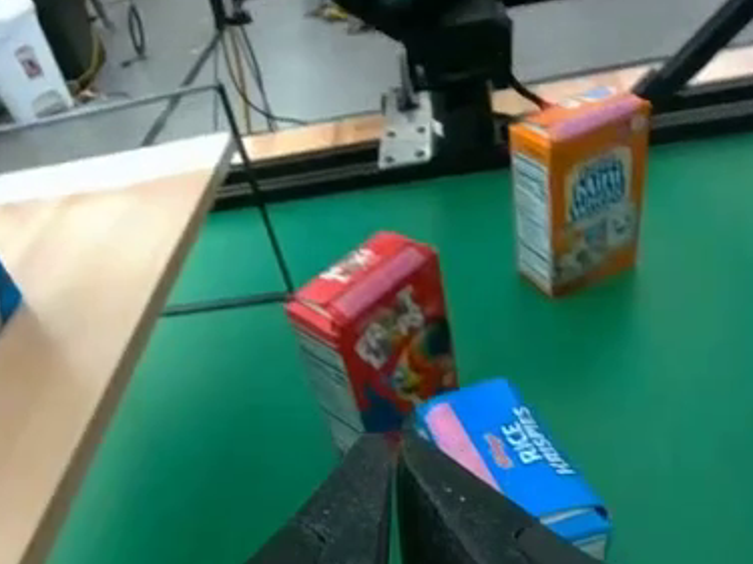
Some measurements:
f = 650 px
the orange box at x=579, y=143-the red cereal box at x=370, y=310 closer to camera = The red cereal box.
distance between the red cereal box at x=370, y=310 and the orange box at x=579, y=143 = 0.187m.
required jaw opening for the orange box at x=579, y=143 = 0.083m.
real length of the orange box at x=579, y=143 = 0.127m.
